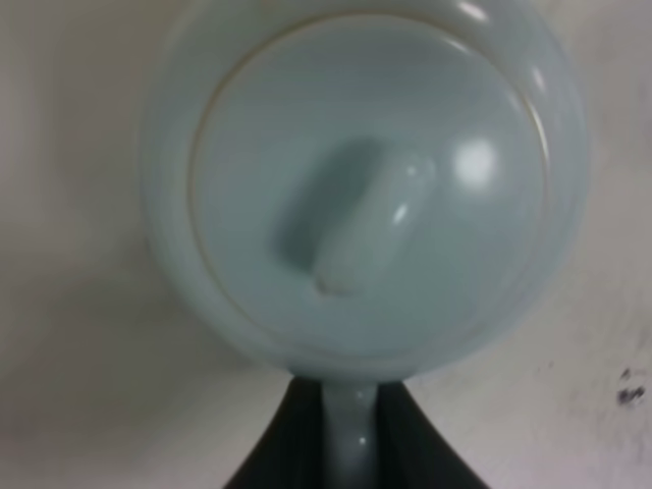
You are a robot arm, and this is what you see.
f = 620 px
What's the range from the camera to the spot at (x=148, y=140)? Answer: 16.1 cm from the camera.
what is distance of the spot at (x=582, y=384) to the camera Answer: Depth: 18.5 cm.
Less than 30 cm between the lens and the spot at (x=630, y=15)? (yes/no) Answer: Yes
